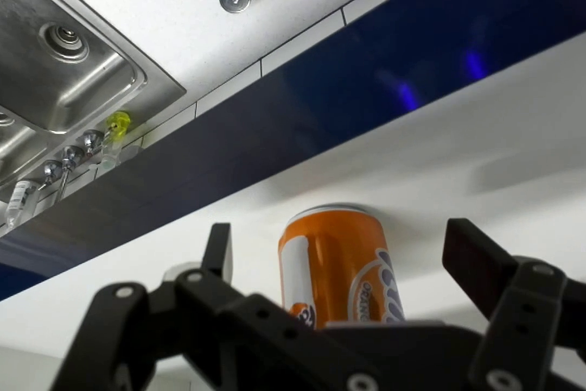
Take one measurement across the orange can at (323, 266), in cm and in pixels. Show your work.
True size ≈ 5.3 cm
Endpoints: (279, 270), (390, 261)
Size in pixels = √((390 − 279)² + (270 − 261)²) = 111 px
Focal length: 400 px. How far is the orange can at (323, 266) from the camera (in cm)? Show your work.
Distance from the camera = focal length × true size ÷ size in pixels = 400 × 5.3 ÷ 111 = 19.1 cm
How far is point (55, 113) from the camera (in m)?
1.071
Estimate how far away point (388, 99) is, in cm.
15.8
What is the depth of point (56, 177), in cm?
118.3
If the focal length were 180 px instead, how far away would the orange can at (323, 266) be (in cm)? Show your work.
Distance from the camera = focal length × true size ÷ size in pixels = 180 × 5.3 ÷ 111 = 8.6 cm
